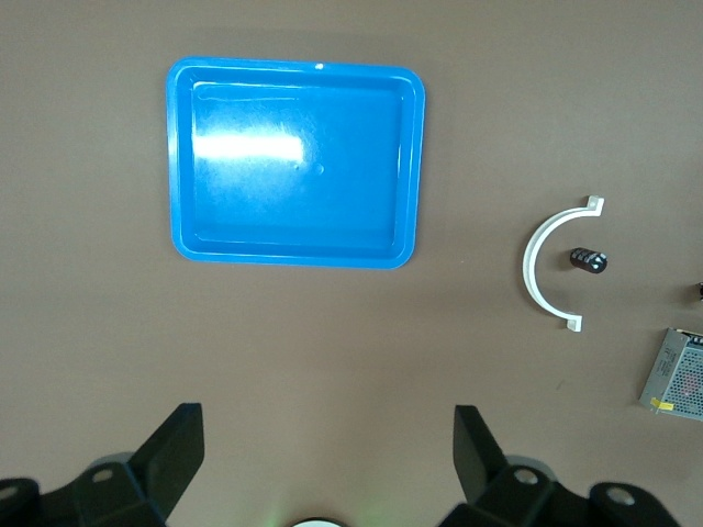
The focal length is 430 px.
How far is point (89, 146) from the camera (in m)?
0.579
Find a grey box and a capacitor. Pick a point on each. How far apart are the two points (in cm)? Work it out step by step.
Grey box: at (672, 390), depth ≈ 63.6 cm
Capacitor: at (589, 260), depth ≈ 58.2 cm
Offset across the image ≈ 25.0 cm
Depth offset = 63.6 - 58.2 = 5.4 cm
Distance = √(offset across the image² + depth offset²) = √(25.0² + 5.4²) = 25.6 cm
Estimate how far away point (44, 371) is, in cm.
64.4
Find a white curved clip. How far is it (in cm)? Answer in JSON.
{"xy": [594, 208], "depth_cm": 59.0}
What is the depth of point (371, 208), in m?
0.605
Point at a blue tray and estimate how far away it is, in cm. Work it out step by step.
Location: (293, 156)
Opposite edges: (169, 157), (418, 168)
Size in the image = √((418 - 169)² + (168 - 157)²) = 249 px
Actual size ≈ 33.2 cm
Distance = focal length × actual size / size in the image = 430 × 33.2 / 249 = 57.3 cm
